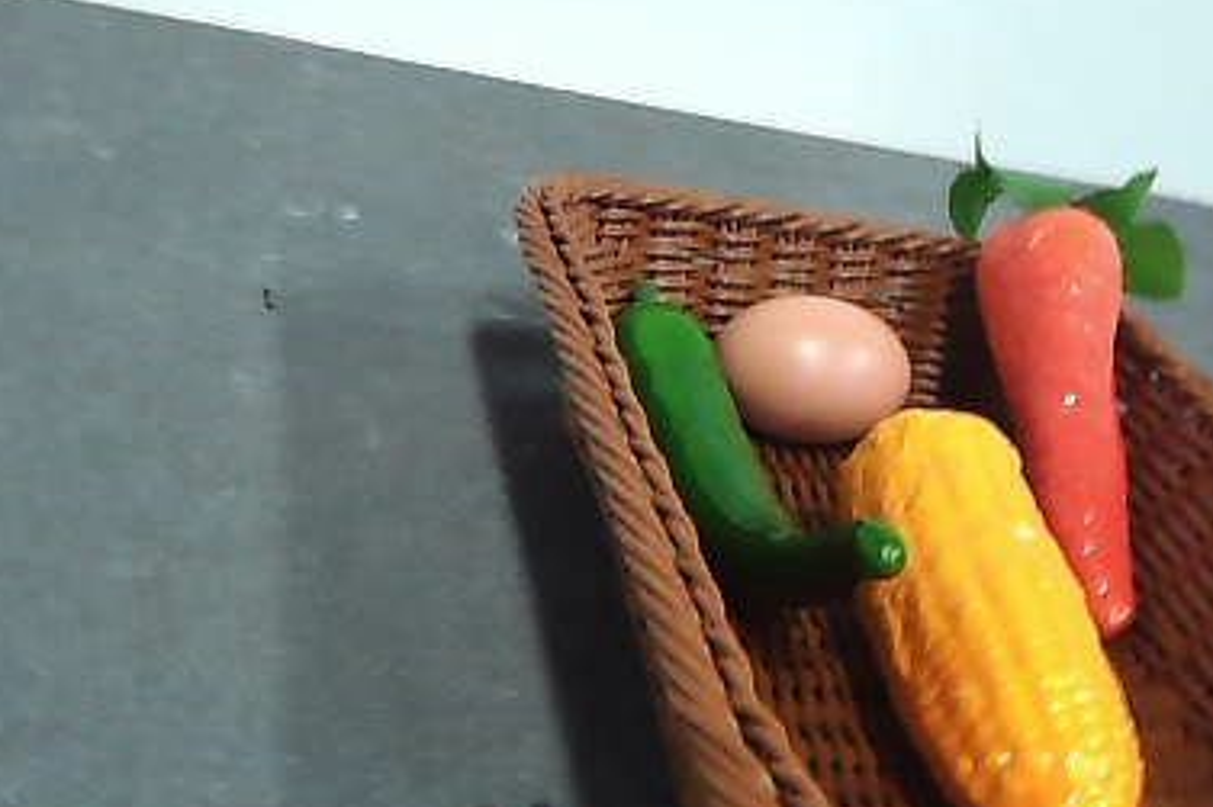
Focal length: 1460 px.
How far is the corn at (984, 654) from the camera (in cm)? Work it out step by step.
Physical size: about 4.4 cm
Edge pixels: (894, 692), (1090, 611)
Size in pixels = sqrt((1090 - 894)^2 + (692 - 611)^2) = 212 px
Depth = focal length * physical size / size in pixels = 1460 * 4.4 / 212 = 30.3 cm
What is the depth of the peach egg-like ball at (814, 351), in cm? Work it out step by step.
Physical size: about 4.3 cm
Edge pixels: (814, 297), (814, 442)
Size in pixels = 442 - 297 = 145 px
Depth = focal length * physical size / size in pixels = 1460 * 4.3 / 145 = 43.3 cm
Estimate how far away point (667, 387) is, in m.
0.393
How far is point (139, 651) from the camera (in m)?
0.317
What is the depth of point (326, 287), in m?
0.487
